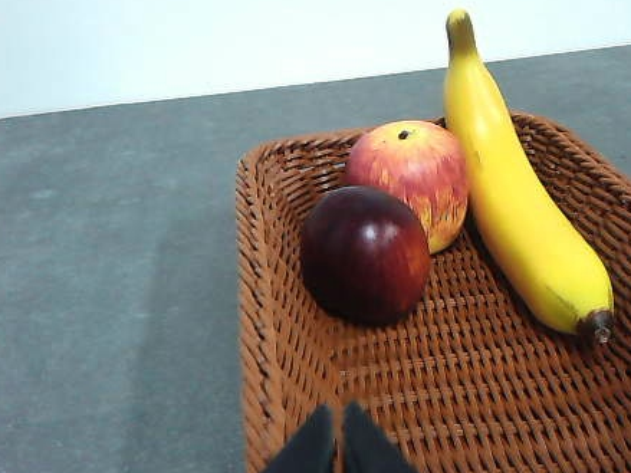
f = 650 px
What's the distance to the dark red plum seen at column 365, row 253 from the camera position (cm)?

Approx. 29.6 cm.

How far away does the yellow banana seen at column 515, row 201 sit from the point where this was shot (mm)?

Approx. 332 mm.

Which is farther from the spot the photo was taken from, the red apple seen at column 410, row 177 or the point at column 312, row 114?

The point at column 312, row 114.

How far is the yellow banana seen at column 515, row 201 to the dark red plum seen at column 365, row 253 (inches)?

Approx. 3.6 in.

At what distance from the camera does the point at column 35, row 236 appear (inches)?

Approx. 18.1 in.

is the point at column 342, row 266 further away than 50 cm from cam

No.

